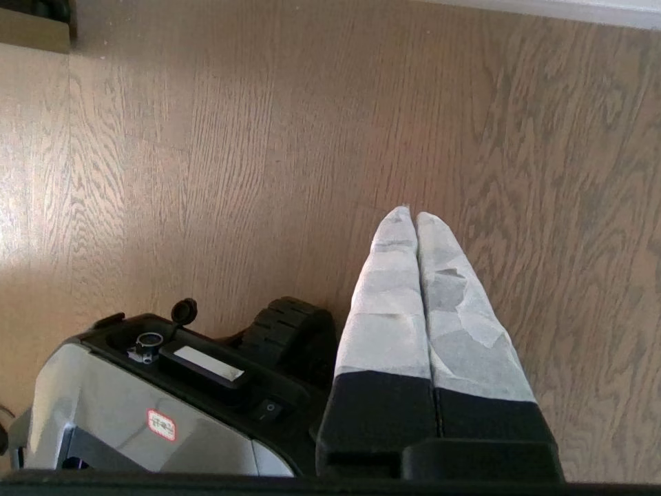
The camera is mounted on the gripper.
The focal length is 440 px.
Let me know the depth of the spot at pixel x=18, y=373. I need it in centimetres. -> 105.3 centimetres.
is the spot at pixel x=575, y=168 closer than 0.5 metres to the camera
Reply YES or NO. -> YES.
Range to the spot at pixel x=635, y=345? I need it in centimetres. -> 41.0 centimetres.
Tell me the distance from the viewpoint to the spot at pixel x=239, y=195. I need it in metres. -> 0.617 metres.
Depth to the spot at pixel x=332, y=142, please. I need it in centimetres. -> 53.0 centimetres.
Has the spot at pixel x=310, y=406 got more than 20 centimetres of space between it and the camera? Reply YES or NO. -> YES.
